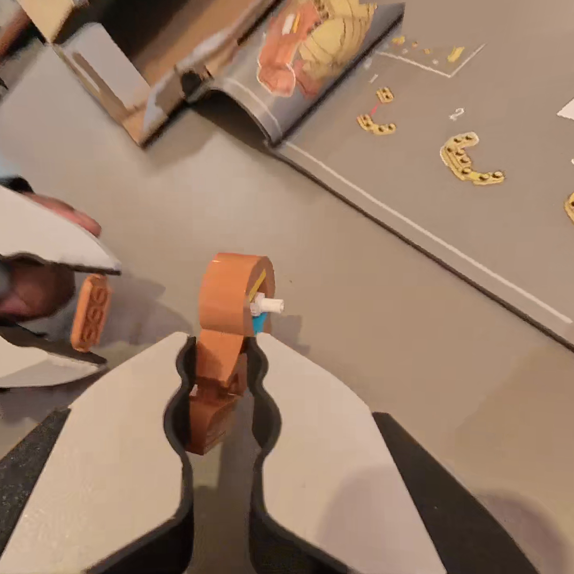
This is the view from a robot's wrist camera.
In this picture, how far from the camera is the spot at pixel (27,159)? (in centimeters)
47.9 centimeters
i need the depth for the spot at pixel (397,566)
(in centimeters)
6.1 centimeters
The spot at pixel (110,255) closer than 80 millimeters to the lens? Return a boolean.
False
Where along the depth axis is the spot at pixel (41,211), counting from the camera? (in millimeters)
160 millimeters
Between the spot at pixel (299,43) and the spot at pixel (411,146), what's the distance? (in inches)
3.2 inches
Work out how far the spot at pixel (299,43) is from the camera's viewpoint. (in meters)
0.245 meters
